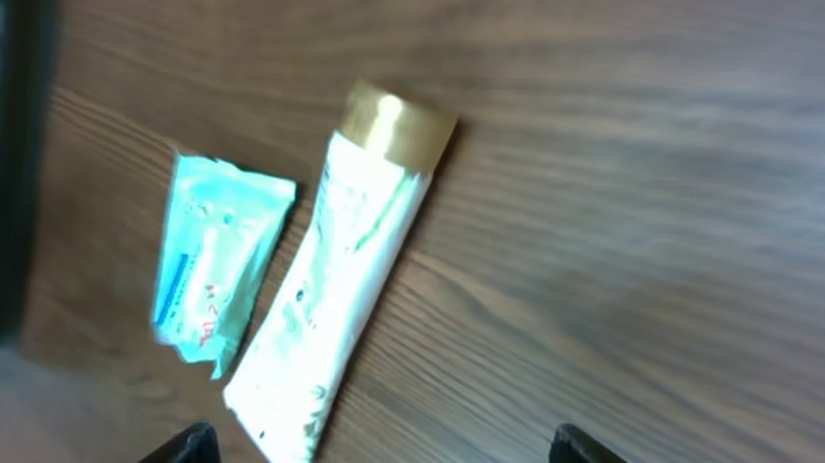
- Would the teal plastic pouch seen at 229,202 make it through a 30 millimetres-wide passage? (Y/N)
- N
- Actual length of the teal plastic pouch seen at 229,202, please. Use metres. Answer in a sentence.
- Along its longest axis, the teal plastic pouch seen at 229,202 measures 0.116 metres.
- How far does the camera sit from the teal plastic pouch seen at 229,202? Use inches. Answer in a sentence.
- The camera sees the teal plastic pouch seen at 229,202 at a depth of 11.6 inches.
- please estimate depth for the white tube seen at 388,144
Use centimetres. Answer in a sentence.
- From where the picture was taken, the white tube seen at 388,144 is about 21.8 centimetres away.
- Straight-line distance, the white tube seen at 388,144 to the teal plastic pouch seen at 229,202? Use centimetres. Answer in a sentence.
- distance from the white tube seen at 388,144 to the teal plastic pouch seen at 229,202 is roughly 11.7 centimetres
